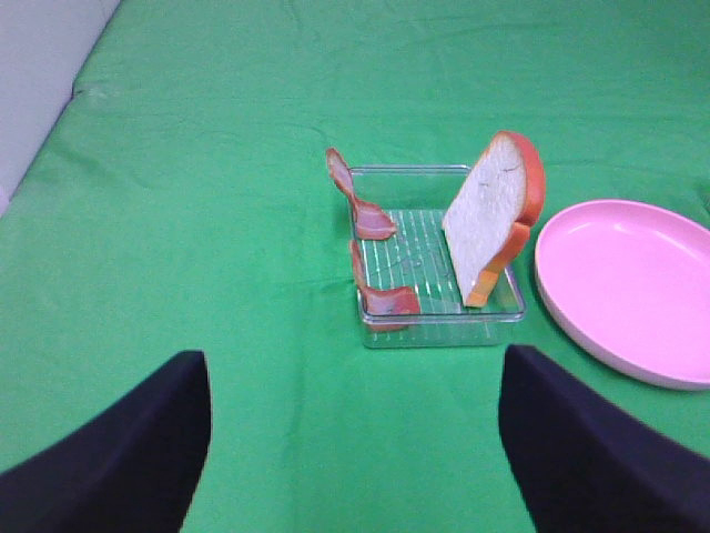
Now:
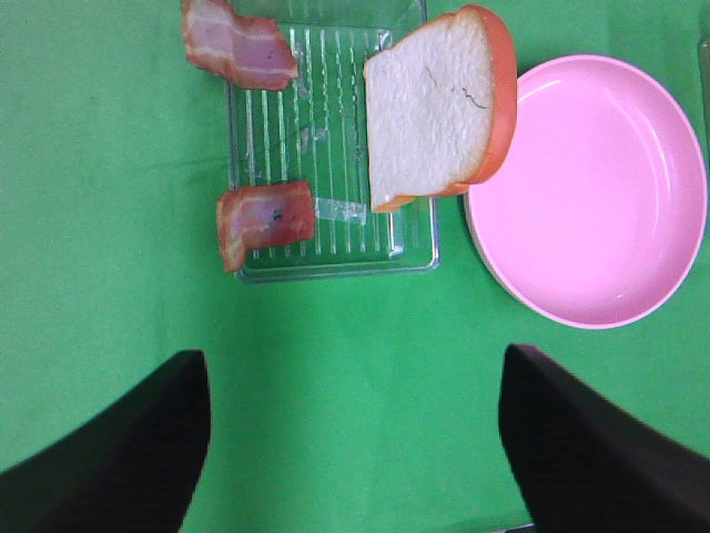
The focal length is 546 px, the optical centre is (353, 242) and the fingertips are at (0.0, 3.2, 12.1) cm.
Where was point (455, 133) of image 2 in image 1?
[506, 196]
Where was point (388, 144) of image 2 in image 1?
[467, 249]
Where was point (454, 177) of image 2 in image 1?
[513, 219]
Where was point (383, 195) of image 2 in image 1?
[470, 284]
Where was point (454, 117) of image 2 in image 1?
[502, 189]
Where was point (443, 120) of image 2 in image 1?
[497, 197]
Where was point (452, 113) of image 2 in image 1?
[501, 189]
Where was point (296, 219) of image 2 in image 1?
[404, 309]
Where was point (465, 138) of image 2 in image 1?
[512, 191]
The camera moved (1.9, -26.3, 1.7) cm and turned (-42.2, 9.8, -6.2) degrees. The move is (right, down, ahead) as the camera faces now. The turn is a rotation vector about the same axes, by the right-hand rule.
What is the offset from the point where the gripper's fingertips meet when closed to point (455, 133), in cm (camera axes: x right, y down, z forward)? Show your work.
Same point in image 1: (506, 196)
Lens distortion: small
With the camera's turn undone = (506, 196) rotated by (42.2, -9.8, 6.2) degrees = (482, -305)
Parallax in y = -305 - 133 = -438 px
Pixels from centre = -305 - 242 = -547 px
Depth = (focal length × move down - pixels from centre × move ahead) / parallax = (546 × (-26.3) - (-547) × 1.7) / (-438) = (-14359.8 - (-929.9)) / (-438) = -13429.9 / (-438) = 30.7 cm
Right of the camera = (x - centre x) × depth / focal length = (455 - 353) × 30.7 / 546 = 5.7 cm
Down from the camera = (y - centre y) × depth / focal length = (133 - 242) × 30.7 / 546 = -6.1 cm
From the fingertips = (right, down, depth) - fingertips = (5.7, -6.1, 30.7) - (0.0, 3.2, 12.1) = (5.7, -9.3, 18.6) cm
Is that point where the fingertips would close? no
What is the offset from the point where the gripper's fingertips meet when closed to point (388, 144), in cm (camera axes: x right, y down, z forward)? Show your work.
Same point in image 1: (467, 249)
Lens distortion: small
With the camera's turn undone = (467, 249) rotated by (42.2, -9.8, 6.2) degrees = (413, -221)
Parallax in y = -221 - 144 = -365 px
Pixels from centre = -221 - 242 = -463 px
Depth = (focal length × move down - pixels from centre × move ahead) / parallax = (546 × (-26.3) - (-463) × 1.7) / (-365) = (-14359.8 - (-787.1)) / (-365) = -13572.7 / (-365) = 37.2 cm
Right of the camera = (x - centre x) × depth / focal length = (388 - 353) × 37.2 / 546 = 2.4 cm
Down from the camera = (y - centre y) × depth / focal length = (144 - 242) × 37.2 / 546 = -6.7 cm
From the fingertips = (right, down, depth) - fingertips = (2.4, -6.7, 37.2) - (0.0, 3.2, 12.1) = (2.4, -9.9, 25.1) cm
Is that point where the fingertips would close? no
